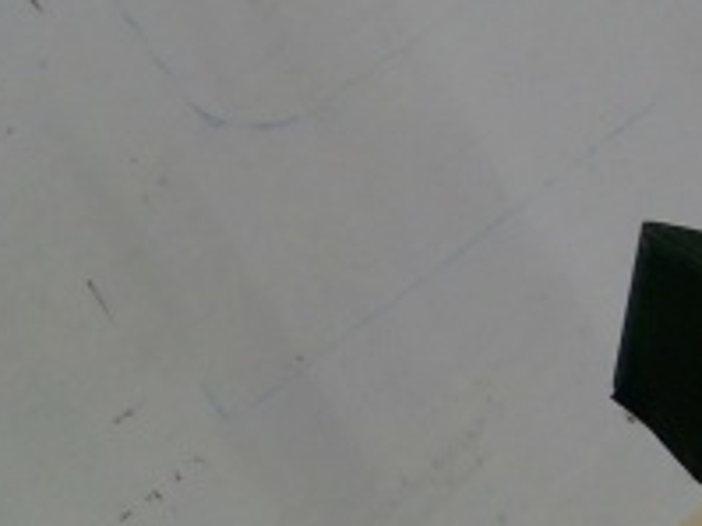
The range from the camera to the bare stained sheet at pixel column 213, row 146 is 27 centimeters.
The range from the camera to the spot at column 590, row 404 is 31 centimeters.
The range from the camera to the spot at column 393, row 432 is 28 centimeters.
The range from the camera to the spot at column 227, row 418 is 27 centimeters.
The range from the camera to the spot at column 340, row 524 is 28 centimeters.
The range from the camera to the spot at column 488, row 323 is 30 centimeters.
